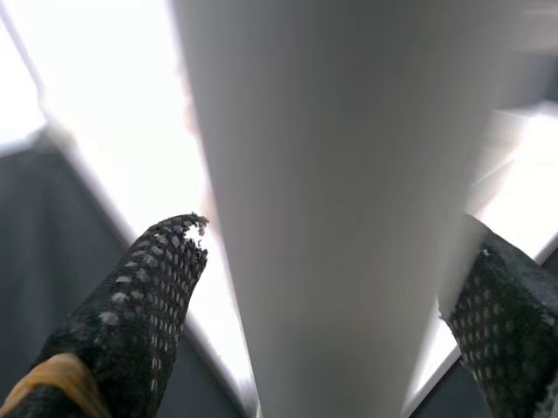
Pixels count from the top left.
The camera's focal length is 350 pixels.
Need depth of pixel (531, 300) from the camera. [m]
0.062

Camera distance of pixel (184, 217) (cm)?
9.9

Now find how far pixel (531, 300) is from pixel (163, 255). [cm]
7.2

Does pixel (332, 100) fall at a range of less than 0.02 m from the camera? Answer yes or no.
No

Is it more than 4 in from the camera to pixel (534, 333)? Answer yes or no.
No

